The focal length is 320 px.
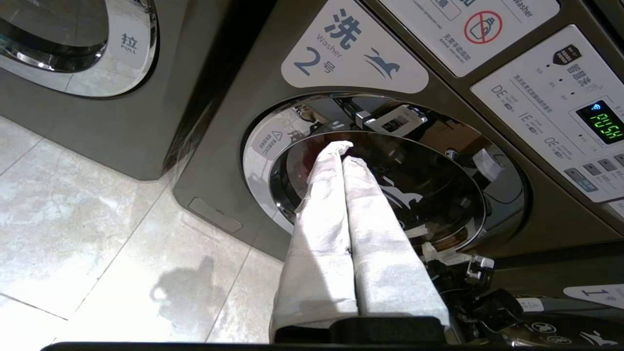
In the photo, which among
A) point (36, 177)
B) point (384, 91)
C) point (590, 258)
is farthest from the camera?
point (36, 177)

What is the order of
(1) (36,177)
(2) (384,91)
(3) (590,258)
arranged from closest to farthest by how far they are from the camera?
(2) (384,91)
(3) (590,258)
(1) (36,177)

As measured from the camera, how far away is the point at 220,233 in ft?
3.454

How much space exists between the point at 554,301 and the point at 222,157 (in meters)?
0.781

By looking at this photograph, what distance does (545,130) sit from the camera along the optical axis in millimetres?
362

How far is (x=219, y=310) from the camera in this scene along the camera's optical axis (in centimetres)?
96.6

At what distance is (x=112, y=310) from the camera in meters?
0.836

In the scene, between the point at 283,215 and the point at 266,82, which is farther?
the point at 283,215

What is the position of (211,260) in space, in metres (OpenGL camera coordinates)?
(-0.317, -0.254, -1.010)

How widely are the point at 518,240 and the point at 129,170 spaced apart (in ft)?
3.183

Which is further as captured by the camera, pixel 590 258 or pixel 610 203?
pixel 590 258

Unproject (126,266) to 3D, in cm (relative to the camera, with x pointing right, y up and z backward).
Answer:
(-52.1, -24.0, -88.6)

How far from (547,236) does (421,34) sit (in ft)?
1.493

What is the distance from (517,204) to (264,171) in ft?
1.470

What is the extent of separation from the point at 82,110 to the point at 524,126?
0.792 meters

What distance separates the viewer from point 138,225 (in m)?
0.939

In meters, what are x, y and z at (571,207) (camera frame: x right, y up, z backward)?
(0.388, -0.040, -0.466)

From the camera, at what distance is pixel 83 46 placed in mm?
502

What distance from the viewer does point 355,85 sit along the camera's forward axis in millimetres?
399

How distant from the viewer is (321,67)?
39.2 centimetres

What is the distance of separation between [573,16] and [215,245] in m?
0.998

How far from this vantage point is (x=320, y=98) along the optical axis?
43.8 centimetres

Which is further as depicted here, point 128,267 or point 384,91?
point 128,267
